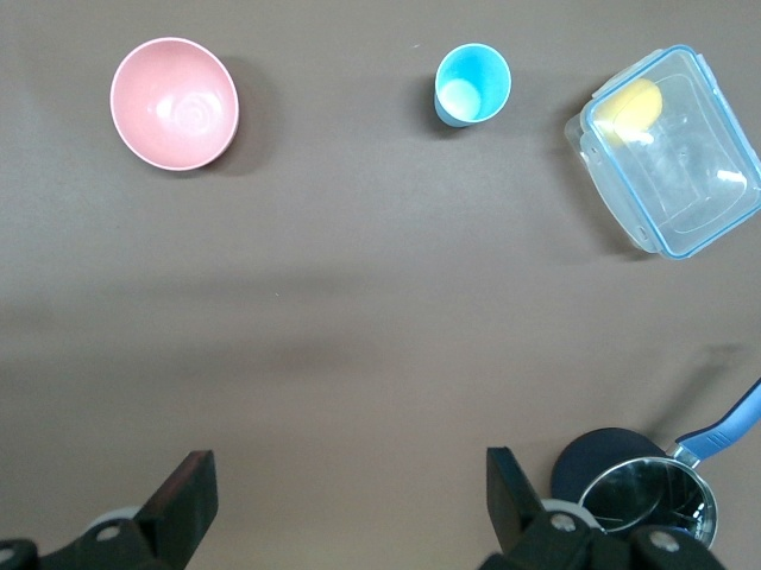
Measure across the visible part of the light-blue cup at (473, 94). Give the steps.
Actual size ≈ 9.1 cm
Edges: (473, 43), (473, 124)
Apparent size = 124 - 43 = 81 px
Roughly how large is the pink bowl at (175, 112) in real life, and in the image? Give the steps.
Actual size ≈ 13.6 cm
Edges: (174, 38), (174, 170)
Apparent size = 170 - 38 = 132 px
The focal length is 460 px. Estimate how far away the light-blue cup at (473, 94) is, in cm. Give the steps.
Distance from the camera = focal length * actual size / apparent size = 460 * 9.1 / 81 = 51.7 cm
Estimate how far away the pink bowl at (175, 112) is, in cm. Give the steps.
Distance from the camera = focal length * actual size / apparent size = 460 * 13.6 / 132 = 47.4 cm
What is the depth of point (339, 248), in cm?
55.8
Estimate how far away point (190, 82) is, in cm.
51.2
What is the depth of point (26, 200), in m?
0.541
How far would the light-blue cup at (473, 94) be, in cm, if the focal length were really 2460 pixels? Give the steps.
Distance from the camera = focal length * actual size / apparent size = 2460 * 9.1 / 81 = 276.4 cm
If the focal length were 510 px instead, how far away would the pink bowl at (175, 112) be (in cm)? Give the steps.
Distance from the camera = focal length * actual size / apparent size = 510 * 13.6 / 132 = 52.5 cm
